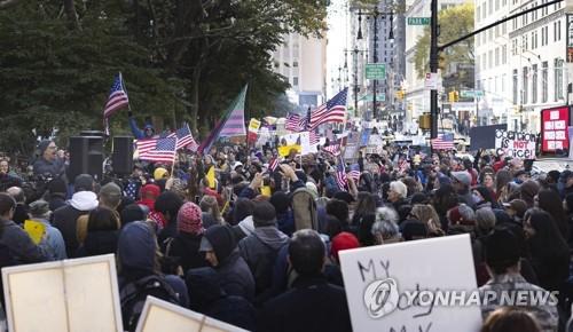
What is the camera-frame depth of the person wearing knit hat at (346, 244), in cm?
753.5
